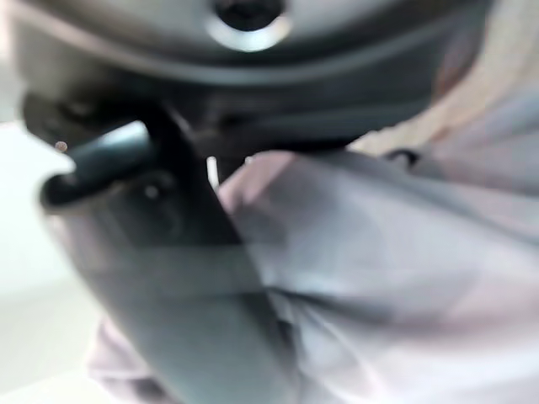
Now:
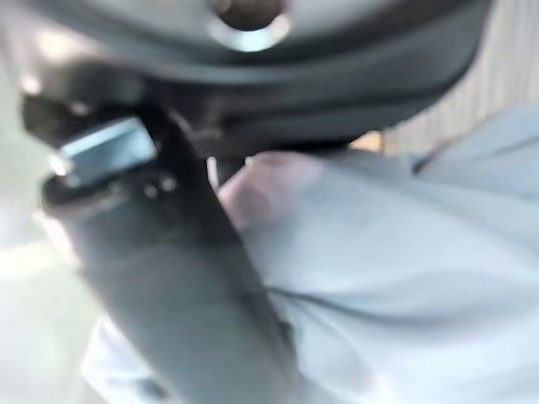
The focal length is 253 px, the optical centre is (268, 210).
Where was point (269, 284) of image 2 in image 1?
moved
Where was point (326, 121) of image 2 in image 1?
on the gripper
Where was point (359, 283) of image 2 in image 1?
moved
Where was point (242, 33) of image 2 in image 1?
moved
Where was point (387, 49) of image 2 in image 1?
on the gripper
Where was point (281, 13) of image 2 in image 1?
moved
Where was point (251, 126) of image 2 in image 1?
on the gripper
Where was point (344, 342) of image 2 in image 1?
moved
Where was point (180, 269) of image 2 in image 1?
moved
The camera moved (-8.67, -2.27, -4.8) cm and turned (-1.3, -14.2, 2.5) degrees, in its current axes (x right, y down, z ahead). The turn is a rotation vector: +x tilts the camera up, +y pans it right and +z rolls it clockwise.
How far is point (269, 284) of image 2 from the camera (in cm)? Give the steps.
In image 1: it moved, so can't triangulate
Depth ≈ 8.3 cm
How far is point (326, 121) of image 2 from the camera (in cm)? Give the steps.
In image 1: it moves with the camera, so can't triangulate
Depth ≈ 7.1 cm
